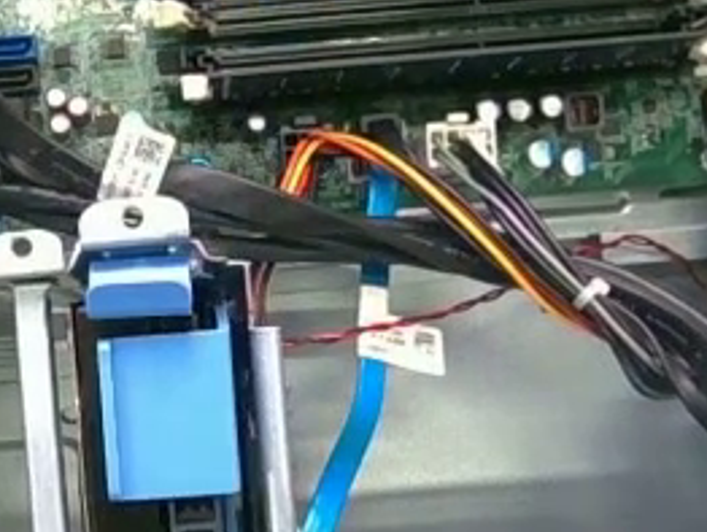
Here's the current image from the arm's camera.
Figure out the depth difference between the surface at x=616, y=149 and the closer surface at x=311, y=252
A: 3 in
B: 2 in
A
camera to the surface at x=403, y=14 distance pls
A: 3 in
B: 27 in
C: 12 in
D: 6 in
C
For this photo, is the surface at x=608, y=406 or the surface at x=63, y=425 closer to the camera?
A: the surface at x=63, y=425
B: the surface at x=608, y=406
A
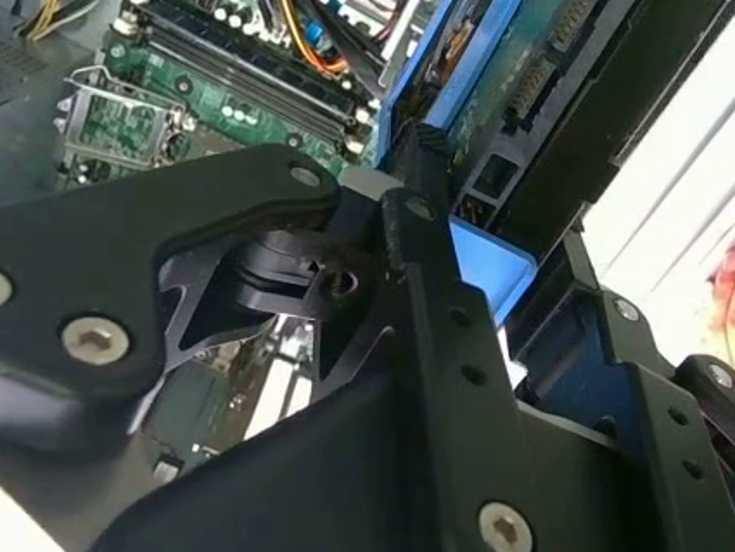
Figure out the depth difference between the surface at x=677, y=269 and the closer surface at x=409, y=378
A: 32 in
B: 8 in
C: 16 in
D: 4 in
C
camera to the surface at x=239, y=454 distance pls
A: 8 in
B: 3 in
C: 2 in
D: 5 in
B
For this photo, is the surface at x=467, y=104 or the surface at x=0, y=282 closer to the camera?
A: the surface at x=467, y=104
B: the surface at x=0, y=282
B
